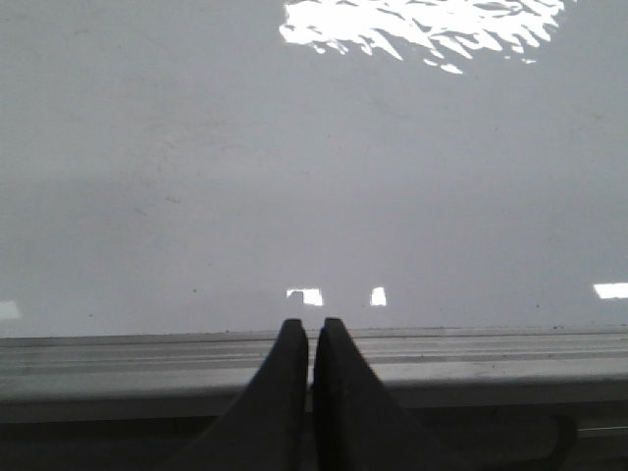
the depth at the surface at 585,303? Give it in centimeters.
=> around 20.2 cm
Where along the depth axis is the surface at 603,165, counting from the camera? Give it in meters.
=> around 0.229 m
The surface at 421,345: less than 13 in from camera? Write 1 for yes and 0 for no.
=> 1
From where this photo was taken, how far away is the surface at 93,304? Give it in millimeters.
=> around 177 mm
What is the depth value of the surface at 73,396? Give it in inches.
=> around 6.2 in
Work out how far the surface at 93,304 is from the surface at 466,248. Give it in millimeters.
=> around 150 mm
